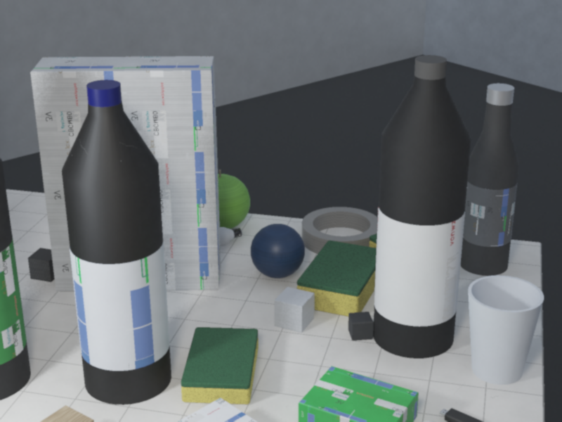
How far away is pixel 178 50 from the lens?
4.002 meters

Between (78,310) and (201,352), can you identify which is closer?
(78,310)

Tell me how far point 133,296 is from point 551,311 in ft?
6.389

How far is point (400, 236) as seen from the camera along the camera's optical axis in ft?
3.096

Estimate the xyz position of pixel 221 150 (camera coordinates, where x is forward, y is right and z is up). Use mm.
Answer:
(3733, -235, 238)

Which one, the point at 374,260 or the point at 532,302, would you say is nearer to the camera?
the point at 532,302

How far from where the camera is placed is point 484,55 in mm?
4707

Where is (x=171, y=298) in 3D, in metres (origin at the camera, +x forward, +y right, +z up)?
(1.111, -0.130, -0.103)

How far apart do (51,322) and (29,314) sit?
0.115 feet

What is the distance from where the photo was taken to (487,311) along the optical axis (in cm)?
91.3

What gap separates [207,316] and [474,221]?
0.340m

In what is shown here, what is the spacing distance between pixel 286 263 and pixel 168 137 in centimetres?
20.8

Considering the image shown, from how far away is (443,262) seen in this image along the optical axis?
952 mm

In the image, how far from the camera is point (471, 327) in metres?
0.947

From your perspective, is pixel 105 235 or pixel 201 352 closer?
pixel 105 235

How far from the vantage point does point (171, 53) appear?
398.4cm

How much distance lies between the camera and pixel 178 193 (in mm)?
1075
